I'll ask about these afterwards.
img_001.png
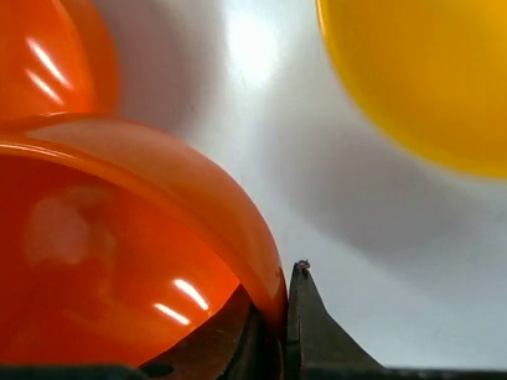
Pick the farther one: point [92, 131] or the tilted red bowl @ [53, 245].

tilted red bowl @ [53, 245]

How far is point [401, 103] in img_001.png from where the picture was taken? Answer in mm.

144

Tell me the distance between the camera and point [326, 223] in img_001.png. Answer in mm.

229

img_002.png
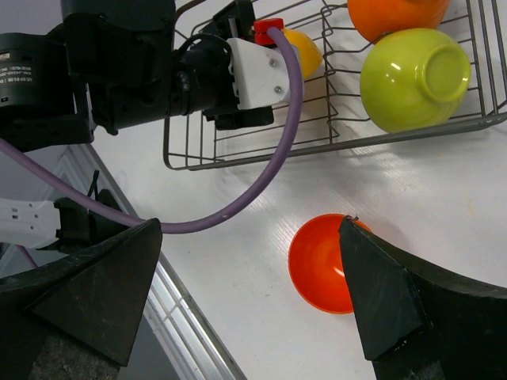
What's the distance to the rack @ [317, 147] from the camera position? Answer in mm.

420

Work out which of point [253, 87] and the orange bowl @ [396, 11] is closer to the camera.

point [253, 87]

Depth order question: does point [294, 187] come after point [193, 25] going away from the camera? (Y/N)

N

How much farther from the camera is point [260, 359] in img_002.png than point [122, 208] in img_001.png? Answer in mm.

272

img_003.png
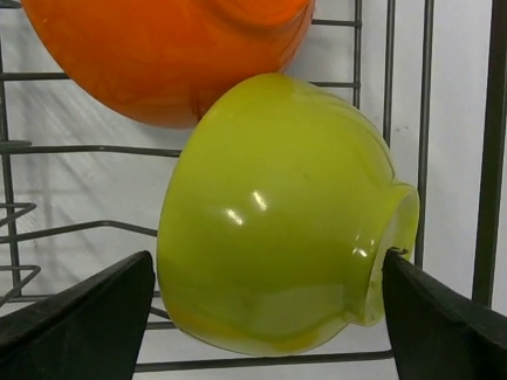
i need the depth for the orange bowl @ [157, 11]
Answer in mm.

141

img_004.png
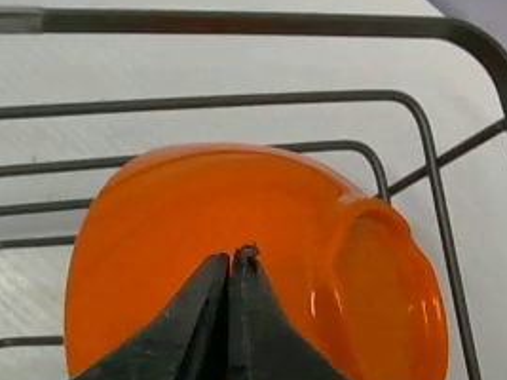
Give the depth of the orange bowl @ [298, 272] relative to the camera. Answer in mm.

159

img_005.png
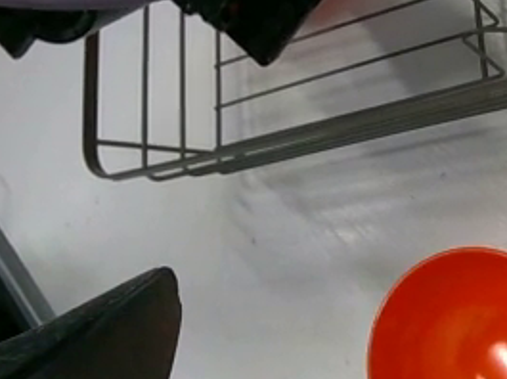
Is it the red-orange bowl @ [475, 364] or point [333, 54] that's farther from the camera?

point [333, 54]

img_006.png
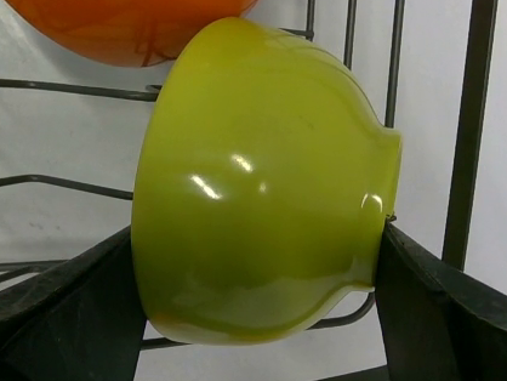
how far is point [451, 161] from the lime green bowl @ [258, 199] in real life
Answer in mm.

221

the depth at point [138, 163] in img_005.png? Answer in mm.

594

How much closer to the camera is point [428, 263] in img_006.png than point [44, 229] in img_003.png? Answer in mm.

145

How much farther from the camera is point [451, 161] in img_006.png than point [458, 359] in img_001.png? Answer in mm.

71

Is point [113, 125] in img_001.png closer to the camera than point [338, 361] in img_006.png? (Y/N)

Y

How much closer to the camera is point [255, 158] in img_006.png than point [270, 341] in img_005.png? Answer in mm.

371

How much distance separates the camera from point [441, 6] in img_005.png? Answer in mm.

446

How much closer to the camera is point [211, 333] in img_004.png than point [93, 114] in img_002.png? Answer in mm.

148

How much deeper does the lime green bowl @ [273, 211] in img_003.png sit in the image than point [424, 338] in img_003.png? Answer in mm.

35

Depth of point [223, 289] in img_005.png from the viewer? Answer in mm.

519

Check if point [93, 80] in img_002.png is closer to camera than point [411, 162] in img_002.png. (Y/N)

Y

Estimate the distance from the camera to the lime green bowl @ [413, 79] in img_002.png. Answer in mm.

290

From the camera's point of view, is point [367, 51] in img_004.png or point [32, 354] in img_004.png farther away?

point [367, 51] in img_004.png

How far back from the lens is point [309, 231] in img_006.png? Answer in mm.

121

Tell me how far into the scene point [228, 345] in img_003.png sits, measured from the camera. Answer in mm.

149

